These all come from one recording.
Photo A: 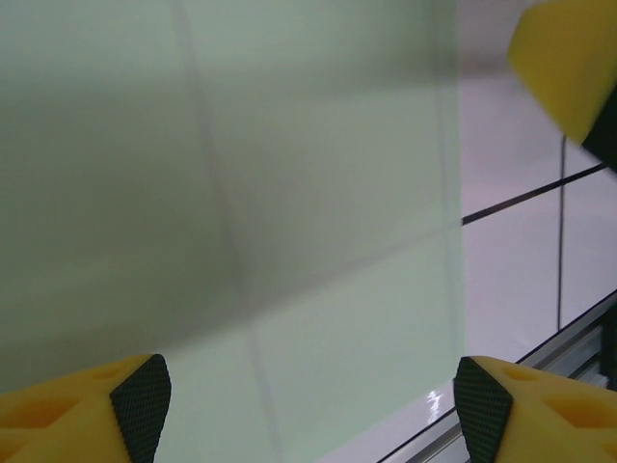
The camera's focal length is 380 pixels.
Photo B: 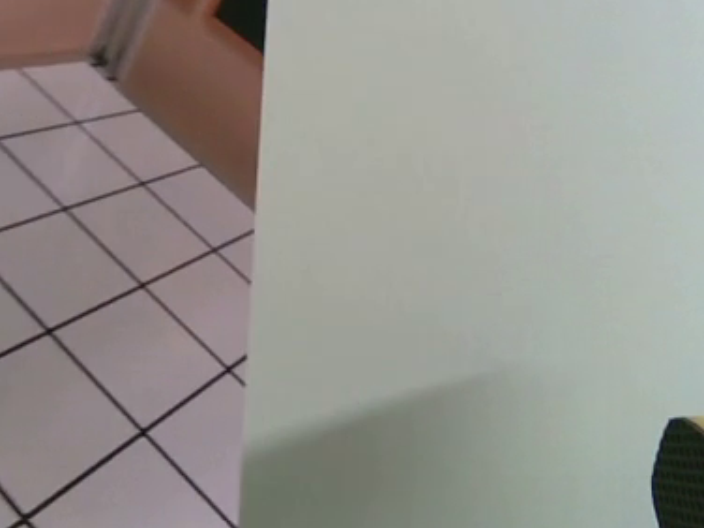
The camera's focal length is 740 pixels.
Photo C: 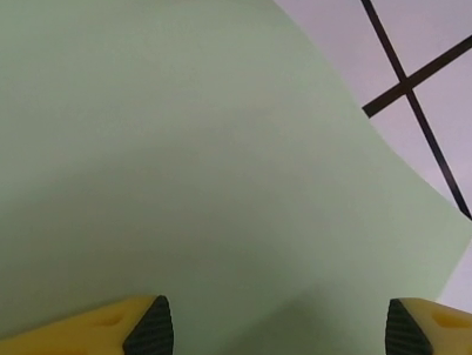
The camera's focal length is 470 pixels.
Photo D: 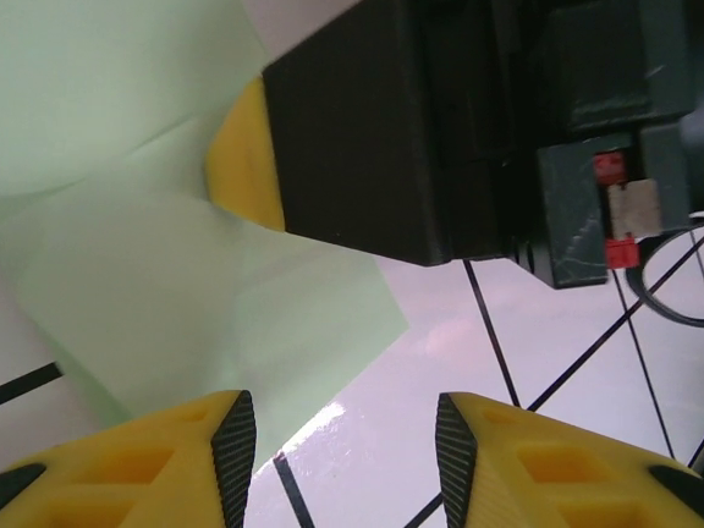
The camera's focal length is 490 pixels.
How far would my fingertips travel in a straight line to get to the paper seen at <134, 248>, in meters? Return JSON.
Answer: {"estimate_m": 0.072}
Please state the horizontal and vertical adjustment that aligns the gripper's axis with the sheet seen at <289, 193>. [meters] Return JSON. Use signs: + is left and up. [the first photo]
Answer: {"left_m": 0.008, "up_m": 0.027}
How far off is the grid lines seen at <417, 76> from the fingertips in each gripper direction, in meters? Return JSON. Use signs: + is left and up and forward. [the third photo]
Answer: {"left_m": -0.044, "up_m": 0.027, "forward_m": 0.074}
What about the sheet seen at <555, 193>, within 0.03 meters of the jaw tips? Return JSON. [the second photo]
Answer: {"estimate": false}
